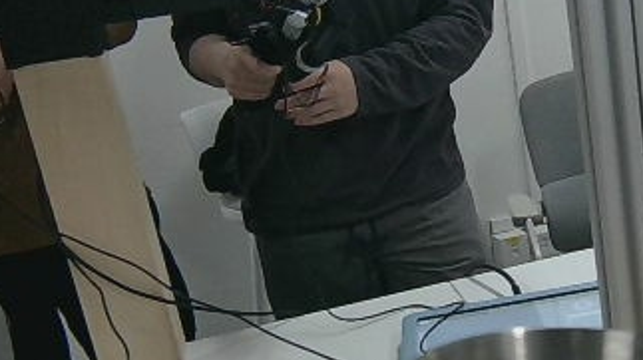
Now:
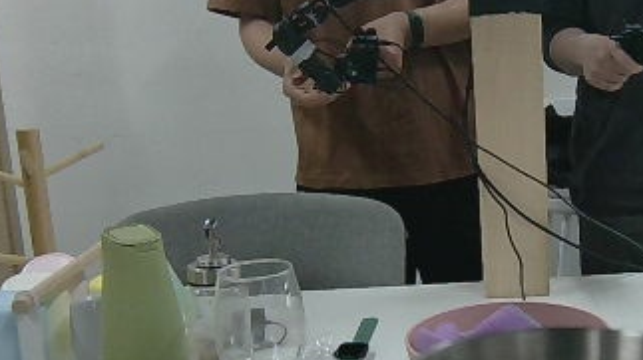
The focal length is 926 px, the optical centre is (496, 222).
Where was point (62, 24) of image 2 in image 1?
out of view
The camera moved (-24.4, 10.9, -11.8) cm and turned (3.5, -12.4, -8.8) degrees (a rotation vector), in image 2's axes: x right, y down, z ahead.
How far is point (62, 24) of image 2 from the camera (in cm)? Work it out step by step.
Same point in image 1: out of view, so can't triangulate
Estimated depth ~ 240.7 cm
